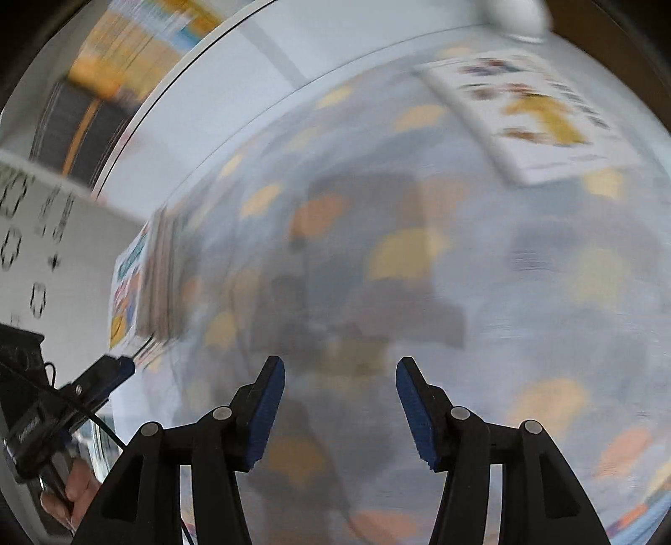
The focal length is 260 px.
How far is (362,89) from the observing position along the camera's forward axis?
0.252m

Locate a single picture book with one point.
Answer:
(533, 122)

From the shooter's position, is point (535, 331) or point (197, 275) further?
point (197, 275)

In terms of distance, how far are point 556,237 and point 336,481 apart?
0.782 feet

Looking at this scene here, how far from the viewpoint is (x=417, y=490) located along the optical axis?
0.135 meters

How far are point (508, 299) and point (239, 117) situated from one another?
47.5 cm

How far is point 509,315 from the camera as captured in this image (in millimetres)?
136

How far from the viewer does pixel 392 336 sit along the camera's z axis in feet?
0.558

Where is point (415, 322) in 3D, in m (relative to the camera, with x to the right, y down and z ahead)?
(0.051, 0.016, 0.165)

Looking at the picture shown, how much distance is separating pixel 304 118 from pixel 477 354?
1.121 ft

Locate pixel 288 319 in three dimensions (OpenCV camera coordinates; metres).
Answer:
(-0.041, 0.019, 0.214)

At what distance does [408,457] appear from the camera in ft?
0.478

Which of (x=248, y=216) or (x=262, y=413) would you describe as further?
(x=248, y=216)

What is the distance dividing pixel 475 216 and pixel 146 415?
20.30 inches

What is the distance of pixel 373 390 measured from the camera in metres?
0.168

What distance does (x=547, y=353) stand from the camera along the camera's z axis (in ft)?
0.387

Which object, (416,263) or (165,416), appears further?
(165,416)

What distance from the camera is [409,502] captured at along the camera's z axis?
0.135m
